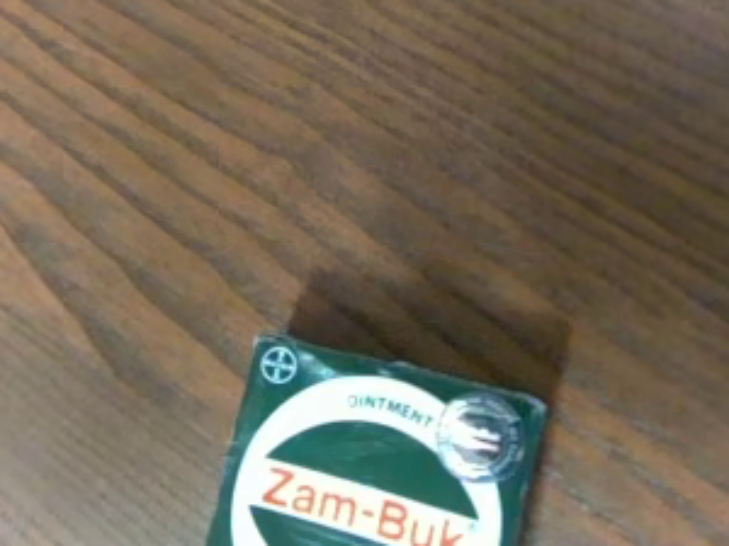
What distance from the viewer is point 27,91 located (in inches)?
8.81

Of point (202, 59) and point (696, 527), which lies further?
point (202, 59)

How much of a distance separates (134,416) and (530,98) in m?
0.128

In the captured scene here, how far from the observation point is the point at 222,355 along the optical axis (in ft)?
0.659

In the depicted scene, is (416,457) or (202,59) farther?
(202,59)

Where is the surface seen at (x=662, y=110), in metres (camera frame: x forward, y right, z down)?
(0.188, 0.072, -0.040)

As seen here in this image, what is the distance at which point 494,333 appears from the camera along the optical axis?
18.9 cm

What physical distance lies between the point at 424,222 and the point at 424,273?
0.042ft

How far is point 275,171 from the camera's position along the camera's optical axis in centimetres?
20.5

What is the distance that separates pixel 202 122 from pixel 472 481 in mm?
117

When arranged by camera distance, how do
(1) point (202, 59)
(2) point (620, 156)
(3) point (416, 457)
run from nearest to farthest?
(3) point (416, 457), (2) point (620, 156), (1) point (202, 59)

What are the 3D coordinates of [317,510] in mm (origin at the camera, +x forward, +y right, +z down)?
(166, -10, 49)

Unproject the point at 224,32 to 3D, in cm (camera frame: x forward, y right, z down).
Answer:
(21.4, -3.9, -6.7)

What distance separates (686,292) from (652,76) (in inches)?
2.10

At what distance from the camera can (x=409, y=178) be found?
0.198 meters

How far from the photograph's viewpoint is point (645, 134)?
18.8cm

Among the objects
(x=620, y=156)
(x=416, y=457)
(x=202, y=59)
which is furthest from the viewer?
(x=202, y=59)

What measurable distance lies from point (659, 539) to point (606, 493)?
0.014 meters

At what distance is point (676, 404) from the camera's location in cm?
17.9

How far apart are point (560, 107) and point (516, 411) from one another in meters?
0.078

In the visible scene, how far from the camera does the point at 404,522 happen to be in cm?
16.2

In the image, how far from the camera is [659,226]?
0.606 feet

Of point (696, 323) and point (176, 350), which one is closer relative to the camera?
point (696, 323)
